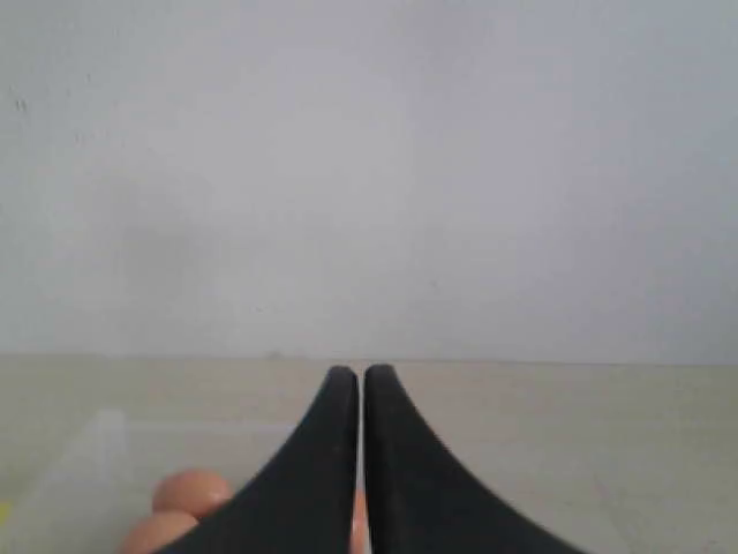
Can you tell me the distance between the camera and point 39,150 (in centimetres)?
67.8

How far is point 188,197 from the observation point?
0.675 meters

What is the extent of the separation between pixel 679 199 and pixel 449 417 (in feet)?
1.113

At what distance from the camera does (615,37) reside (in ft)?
1.887

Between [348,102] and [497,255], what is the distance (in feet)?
0.793

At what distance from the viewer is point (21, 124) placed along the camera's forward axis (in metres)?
0.671

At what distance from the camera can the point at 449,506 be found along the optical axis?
0.229 feet

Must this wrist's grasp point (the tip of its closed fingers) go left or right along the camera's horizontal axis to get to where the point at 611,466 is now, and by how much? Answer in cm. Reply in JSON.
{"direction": "right", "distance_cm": 20.7}

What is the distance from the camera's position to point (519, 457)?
50.3cm

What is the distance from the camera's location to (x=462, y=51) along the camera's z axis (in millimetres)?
593

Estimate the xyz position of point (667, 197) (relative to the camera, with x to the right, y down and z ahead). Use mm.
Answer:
(323, -60, 616)

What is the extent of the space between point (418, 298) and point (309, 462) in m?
0.606

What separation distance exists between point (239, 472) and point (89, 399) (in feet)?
0.834

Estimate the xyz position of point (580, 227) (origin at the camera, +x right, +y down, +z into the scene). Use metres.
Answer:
(0.238, -0.029, 0.636)

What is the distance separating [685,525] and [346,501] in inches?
17.32

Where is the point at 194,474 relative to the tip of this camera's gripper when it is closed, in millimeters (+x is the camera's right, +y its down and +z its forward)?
(-127, 131, 302)

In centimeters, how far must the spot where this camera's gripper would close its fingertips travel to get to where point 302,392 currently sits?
53.3

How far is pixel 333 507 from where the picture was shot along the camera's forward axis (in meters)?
0.070

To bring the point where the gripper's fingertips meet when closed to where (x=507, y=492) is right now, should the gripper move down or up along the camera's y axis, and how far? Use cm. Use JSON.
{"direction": "down", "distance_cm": 16.0}

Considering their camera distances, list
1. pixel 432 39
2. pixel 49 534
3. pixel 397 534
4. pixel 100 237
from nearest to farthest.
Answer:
pixel 397 534
pixel 49 534
pixel 432 39
pixel 100 237

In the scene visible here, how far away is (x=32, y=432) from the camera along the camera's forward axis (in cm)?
59.0

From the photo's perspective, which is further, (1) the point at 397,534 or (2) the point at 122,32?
(2) the point at 122,32

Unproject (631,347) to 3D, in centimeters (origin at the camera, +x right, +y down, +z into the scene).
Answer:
(30.8, 11.0, 66.6)

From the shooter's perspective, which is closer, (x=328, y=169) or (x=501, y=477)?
(x=501, y=477)

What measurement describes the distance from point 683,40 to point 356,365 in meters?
0.493

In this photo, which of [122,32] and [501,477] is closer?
[501,477]

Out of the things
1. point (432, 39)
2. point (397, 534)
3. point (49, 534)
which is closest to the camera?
point (397, 534)
